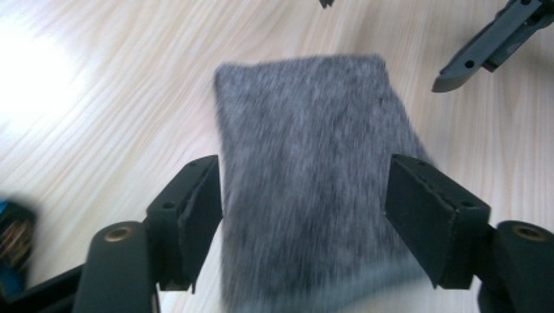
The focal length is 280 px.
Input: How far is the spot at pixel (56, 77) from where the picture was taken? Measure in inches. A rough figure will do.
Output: About 8 in
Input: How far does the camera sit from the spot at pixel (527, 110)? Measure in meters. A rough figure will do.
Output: About 0.21 m
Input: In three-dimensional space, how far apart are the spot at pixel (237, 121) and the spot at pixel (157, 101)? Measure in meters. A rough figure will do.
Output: About 0.06 m
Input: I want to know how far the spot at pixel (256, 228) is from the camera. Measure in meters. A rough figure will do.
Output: About 0.15 m
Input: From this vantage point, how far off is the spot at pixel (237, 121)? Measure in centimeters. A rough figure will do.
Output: About 18 cm
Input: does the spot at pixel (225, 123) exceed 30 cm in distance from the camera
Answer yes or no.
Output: No
